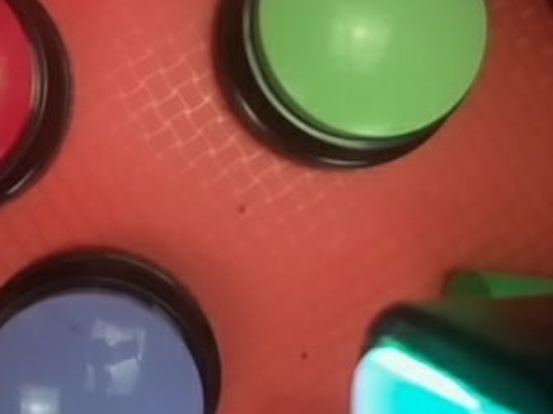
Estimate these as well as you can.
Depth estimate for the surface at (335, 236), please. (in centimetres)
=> 21.3
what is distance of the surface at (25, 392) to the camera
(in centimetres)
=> 16.1
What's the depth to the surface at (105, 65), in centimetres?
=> 18.9
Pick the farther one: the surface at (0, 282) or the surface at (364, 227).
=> surface at (364, 227)
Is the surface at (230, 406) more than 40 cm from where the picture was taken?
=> No.
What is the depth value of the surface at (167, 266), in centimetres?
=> 19.9
